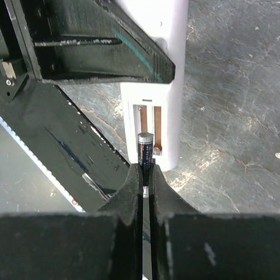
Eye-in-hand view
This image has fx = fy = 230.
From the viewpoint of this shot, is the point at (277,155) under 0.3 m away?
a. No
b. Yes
b. Yes
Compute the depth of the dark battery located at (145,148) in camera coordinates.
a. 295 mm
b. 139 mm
b. 139 mm
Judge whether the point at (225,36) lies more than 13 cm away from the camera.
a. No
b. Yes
b. Yes
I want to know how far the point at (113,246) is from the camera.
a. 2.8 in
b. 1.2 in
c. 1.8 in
c. 1.8 in
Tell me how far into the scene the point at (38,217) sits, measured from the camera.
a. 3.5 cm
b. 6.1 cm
a. 3.5 cm
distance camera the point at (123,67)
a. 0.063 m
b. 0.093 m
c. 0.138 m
c. 0.138 m
